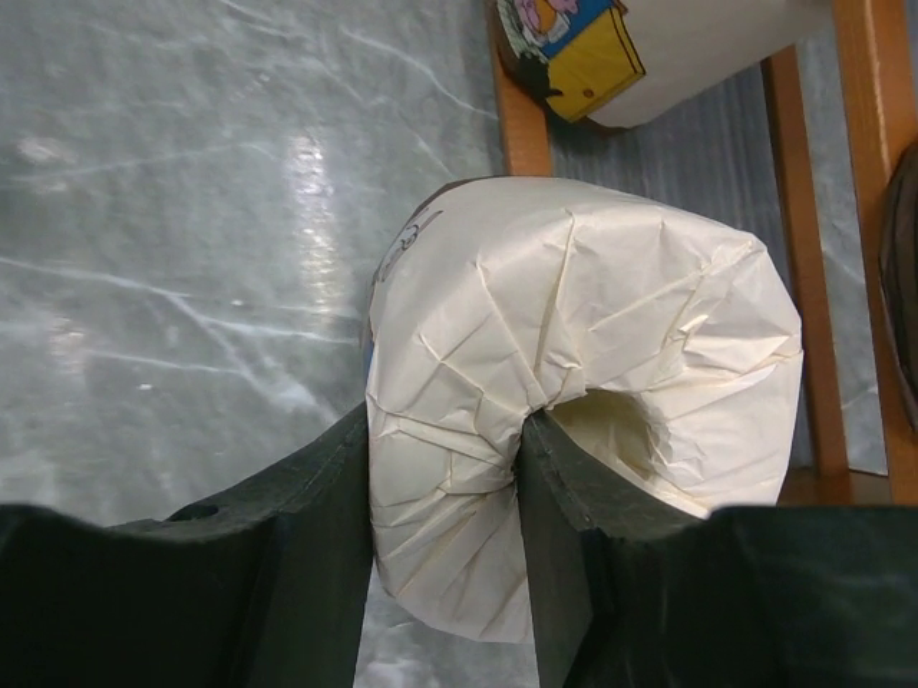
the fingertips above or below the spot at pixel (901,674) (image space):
Above
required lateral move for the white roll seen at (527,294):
Right
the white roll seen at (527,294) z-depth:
11.1 cm
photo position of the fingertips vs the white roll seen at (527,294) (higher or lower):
Lower
